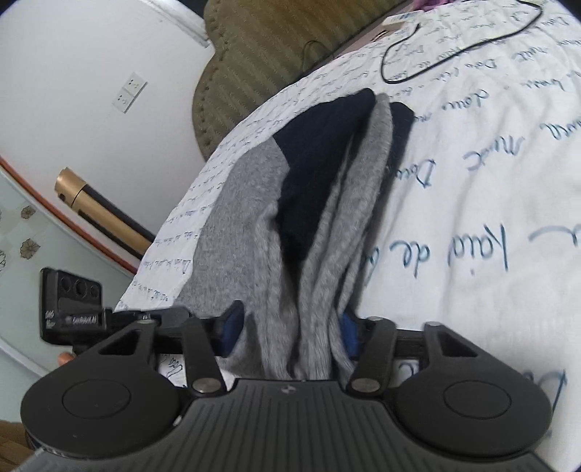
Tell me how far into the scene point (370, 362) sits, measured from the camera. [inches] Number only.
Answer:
2.6
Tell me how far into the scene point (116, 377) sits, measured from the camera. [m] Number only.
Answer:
0.051
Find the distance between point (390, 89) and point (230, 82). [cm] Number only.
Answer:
89.9
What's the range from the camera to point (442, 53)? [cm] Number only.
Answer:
22.7
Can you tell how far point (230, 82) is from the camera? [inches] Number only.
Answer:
37.2
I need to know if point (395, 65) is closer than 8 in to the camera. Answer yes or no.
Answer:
No
